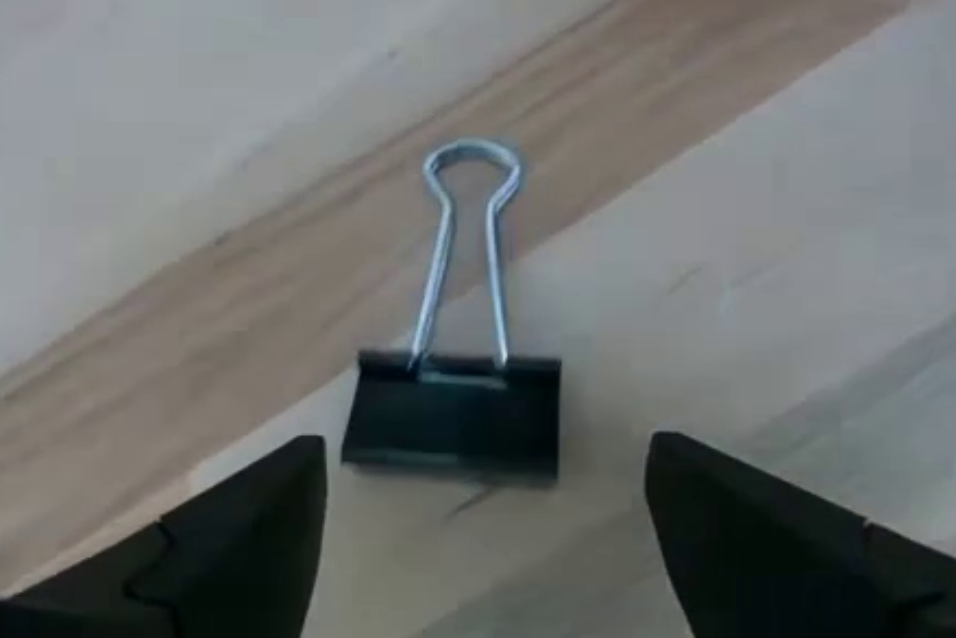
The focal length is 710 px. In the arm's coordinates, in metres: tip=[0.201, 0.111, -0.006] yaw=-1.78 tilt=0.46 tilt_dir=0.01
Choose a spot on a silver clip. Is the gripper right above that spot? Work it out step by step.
Silver clip: at (462, 151)
Spot straight below the gripper: (493, 468)
Error right in the picture ≈ -0.004 m
Error up in the picture ≈ 0.053 m
Picture right, in the arm's axes = (cos(yaw), sin(yaw)) = (cos(-1.78), sin(-1.78)) = (-0.208, -0.978)
Picture up, in the arm's axes = (-sin(yaw), cos(yaw)) = (0.978, -0.208)
Move = error right * picture right + error up * picture up = -0.004 * (-0.208, -0.978) + 0.053 * (0.978, -0.208) = (0.053, -0.007) m
Goal = tip + move = (0.201, 0.111) + (0.053, -0.007) = (0.254, 0.104) m
Length of the move = sqrt(0.053^2 + (-0.007)^2) = 0.053 m
Lined up (within 0.02 m)? 0.053 >= 0.02, so no
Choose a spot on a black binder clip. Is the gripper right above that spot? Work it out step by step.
Black binder clip: at (454, 414)
Spot straight below the gripper: (493, 468)
Error right in the picture ≈ -0.006 m
Error up in the picture ≈ 0.008 m
Picture right, in the arm's axes = (cos(yaw), sin(yaw)) = (cos(-1.78), sin(-1.78)) = (-0.208, -0.978)
Picture up, in the arm's axes = (-sin(yaw), cos(yaw)) = (0.978, -0.208)
Move = error right * picture right + error up * picture up = -0.006 * (-0.208, -0.978) + 0.008 * (0.978, -0.208) = (0.009, 0.004) m
Goal = tip + move = (0.201, 0.111) + (0.009, 0.004) = (0.210, 0.115) m
Length of the move = sqrt(0.009^2 + 0.004^2) = 0.010 m
Lined up (within 0.02 m)? 0.010 < 0.02, so yes
